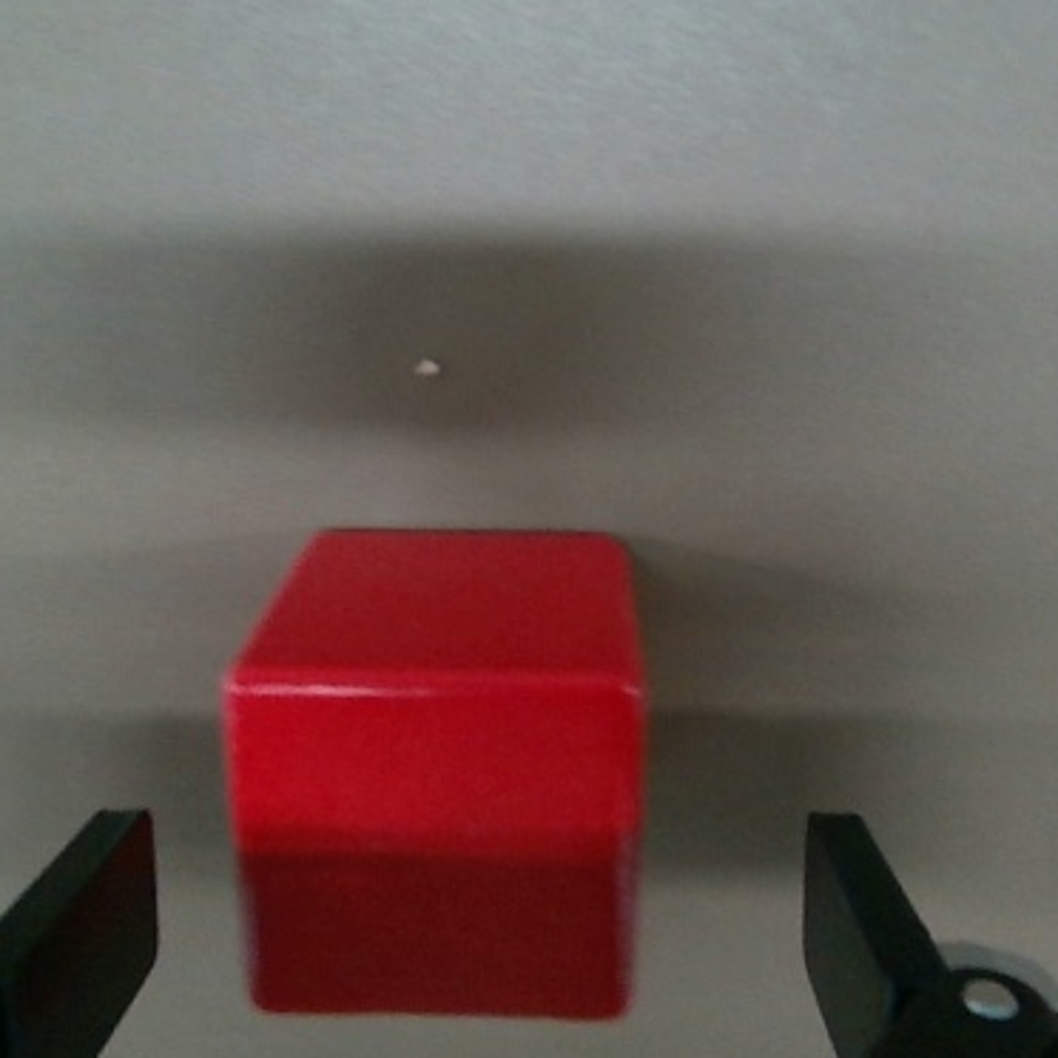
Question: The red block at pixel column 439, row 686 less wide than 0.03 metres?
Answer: no

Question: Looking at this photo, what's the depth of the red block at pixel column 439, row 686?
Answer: Maybe 12.8 centimetres.

